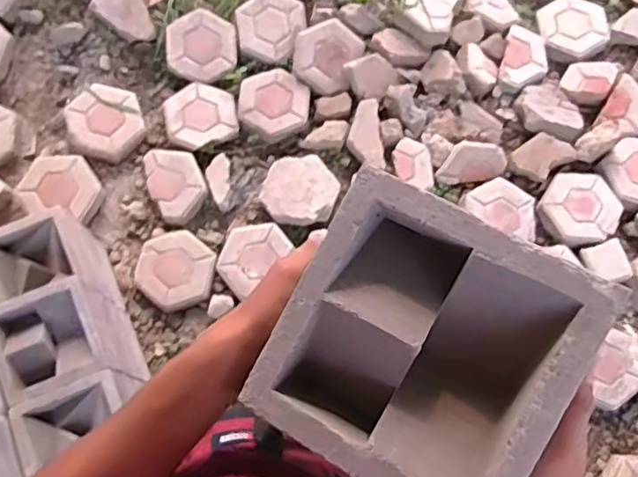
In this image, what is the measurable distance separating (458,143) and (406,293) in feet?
4.345

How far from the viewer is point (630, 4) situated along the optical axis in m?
1.863

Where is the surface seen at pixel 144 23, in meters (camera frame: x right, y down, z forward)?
(-0.513, -0.629, 1.765)

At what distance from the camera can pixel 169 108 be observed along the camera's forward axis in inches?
67.03

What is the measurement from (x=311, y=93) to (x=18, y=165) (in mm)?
854

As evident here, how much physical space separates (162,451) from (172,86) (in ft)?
4.948

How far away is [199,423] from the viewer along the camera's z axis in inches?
17.34

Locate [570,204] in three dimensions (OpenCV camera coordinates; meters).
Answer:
(0.686, -0.088, 1.627)

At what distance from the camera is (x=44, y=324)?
116.3cm

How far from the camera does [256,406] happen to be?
0.427m

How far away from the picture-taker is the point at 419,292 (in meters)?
0.439

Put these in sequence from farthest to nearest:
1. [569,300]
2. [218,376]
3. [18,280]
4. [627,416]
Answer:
[627,416] > [18,280] > [218,376] > [569,300]

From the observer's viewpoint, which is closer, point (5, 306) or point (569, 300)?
point (569, 300)

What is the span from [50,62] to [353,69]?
877mm

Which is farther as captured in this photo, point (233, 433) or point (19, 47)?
point (19, 47)

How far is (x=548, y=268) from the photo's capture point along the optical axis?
39.2 cm

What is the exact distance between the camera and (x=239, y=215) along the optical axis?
1663mm

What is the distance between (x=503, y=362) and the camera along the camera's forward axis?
0.441 meters

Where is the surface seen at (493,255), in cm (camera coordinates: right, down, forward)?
(11.8, 1.3, 40.3)

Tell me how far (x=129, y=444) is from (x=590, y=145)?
1.570 metres

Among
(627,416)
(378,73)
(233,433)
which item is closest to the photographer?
(233,433)

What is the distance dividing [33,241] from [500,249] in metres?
1.182

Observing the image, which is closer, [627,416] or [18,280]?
[18,280]
